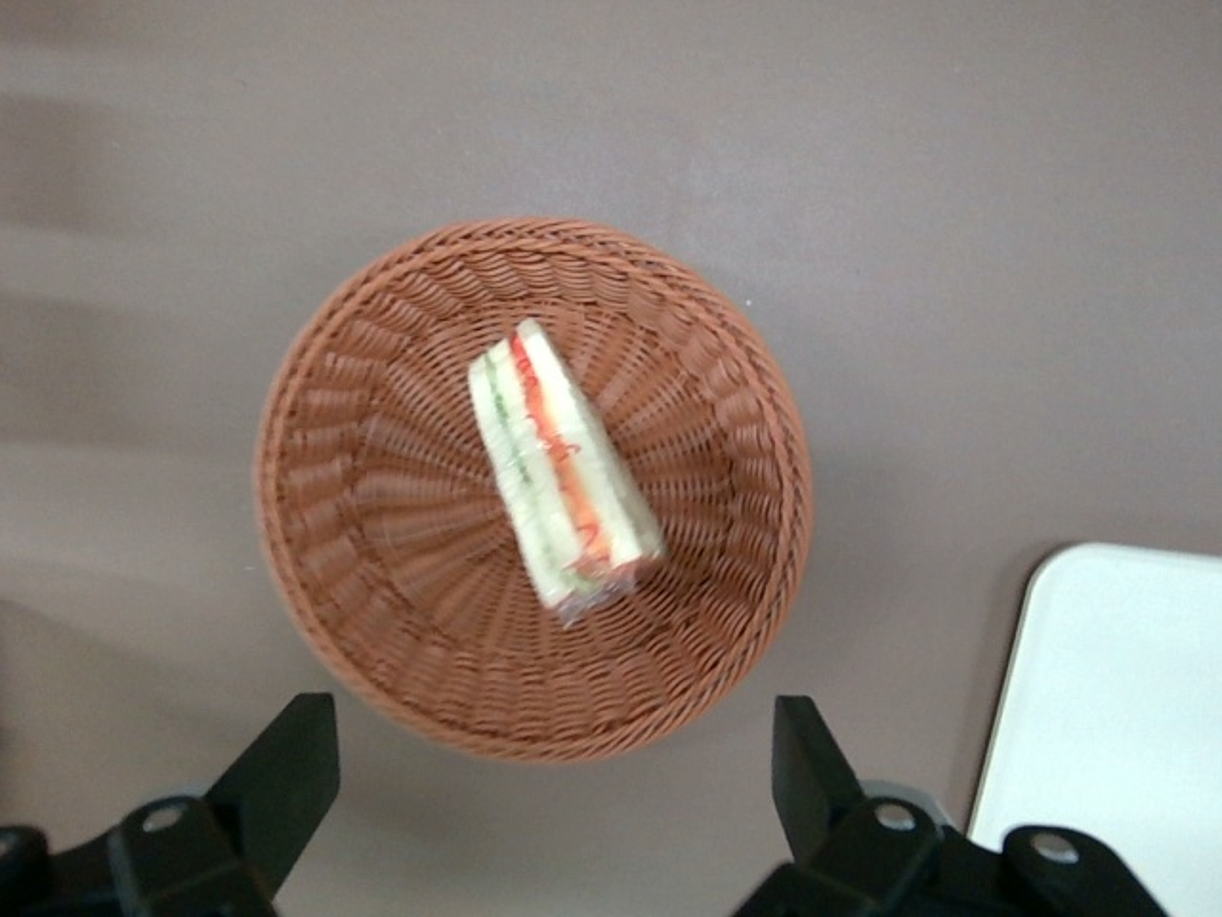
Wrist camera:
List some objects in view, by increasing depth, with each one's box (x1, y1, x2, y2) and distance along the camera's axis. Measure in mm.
wrapped sandwich: [468, 319, 664, 625], 318 mm
brown wicker basket: [256, 218, 813, 760], 437 mm
white tray: [970, 544, 1222, 917], 449 mm

